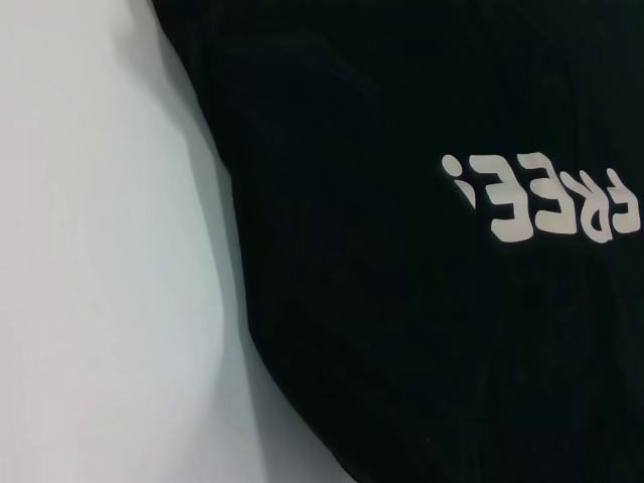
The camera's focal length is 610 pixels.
Of pixel (635, 202) and pixel (627, 443), which lies nearer to the camera? Pixel (627, 443)
Check the photo: how much farther is pixel (415, 195) than pixel (173, 208)? 6.4 centimeters
How far back from the lens is pixel (347, 235)? 26.2 centimeters
